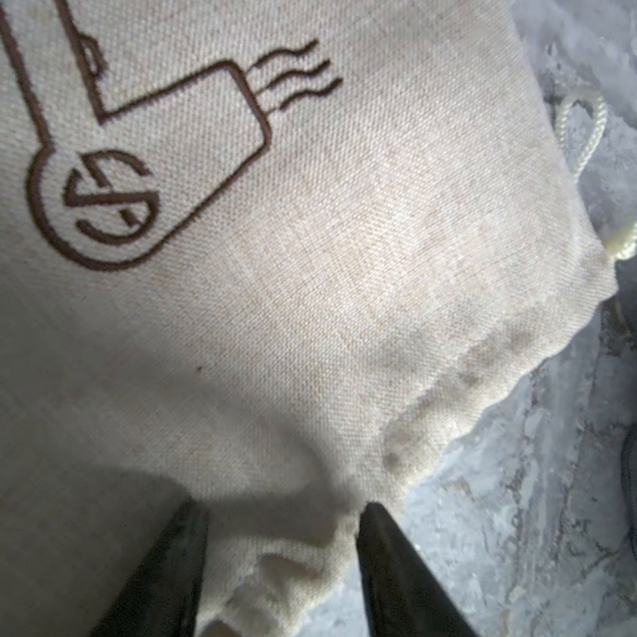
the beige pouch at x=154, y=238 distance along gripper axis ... 0.019 m
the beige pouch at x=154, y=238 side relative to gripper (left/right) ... left
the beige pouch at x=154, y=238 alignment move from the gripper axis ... left by 0.028 m and up by 0.062 m
